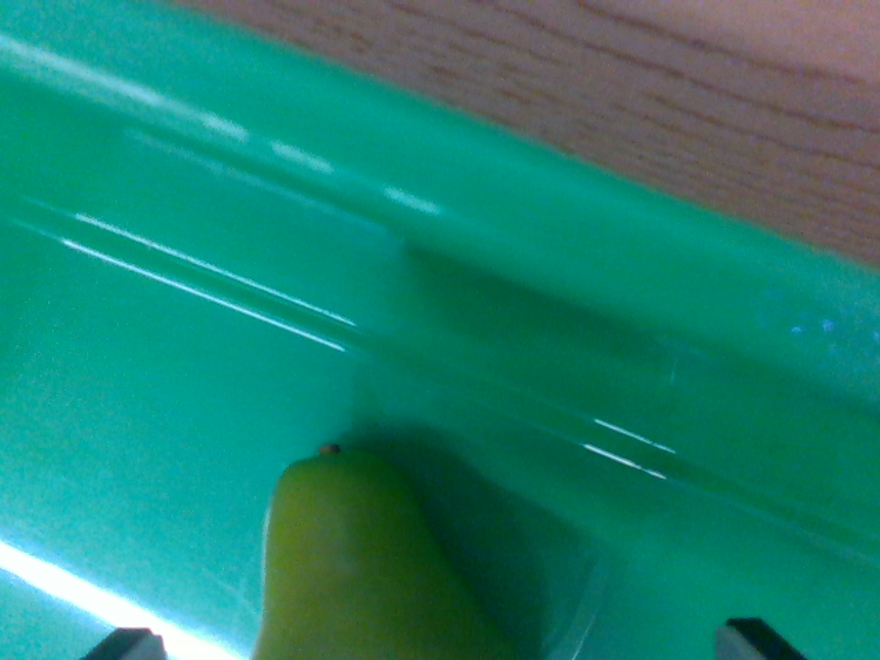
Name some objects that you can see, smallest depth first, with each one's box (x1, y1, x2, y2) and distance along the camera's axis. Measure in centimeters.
green pear: [253, 450, 514, 660], 16.9 cm
green plastic tray: [0, 0, 880, 660], 20.3 cm

